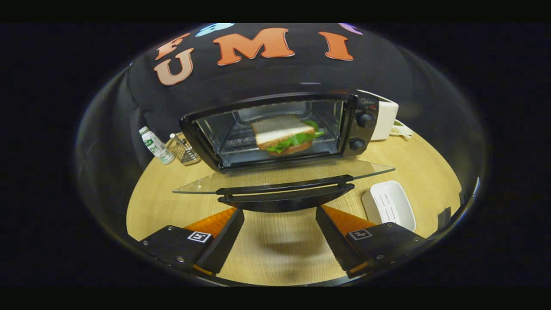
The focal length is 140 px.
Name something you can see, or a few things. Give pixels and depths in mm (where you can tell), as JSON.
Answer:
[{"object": "white appliance", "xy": [384, 119], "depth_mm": 310}, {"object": "wire basket", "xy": [185, 149]}, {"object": "black toaster oven", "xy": [361, 125], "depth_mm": 230}, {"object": "small white bottle", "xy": [156, 146]}, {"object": "white dish", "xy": [390, 204]}]

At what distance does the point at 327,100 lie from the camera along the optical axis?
0.208m

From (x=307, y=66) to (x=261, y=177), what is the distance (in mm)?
617

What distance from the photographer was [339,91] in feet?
0.657

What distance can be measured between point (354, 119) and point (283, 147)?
14.9 centimetres

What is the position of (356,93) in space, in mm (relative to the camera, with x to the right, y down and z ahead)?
(141, -142, 202)

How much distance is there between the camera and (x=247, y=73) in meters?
0.547

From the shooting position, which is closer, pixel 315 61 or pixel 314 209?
pixel 314 209

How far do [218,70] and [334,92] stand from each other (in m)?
0.640

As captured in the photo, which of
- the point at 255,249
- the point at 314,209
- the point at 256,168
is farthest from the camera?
the point at 256,168

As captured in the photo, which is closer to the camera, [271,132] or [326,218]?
[326,218]

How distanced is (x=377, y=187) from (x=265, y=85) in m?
0.669

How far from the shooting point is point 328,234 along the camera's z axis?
0.338ft

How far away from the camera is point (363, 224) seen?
0.089m

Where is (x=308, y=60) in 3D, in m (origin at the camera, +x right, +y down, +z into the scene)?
(0.139, -0.542, 0.491)

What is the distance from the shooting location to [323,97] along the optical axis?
0.204 metres

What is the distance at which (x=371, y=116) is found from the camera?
0.692 feet

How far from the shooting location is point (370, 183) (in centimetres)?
27.0
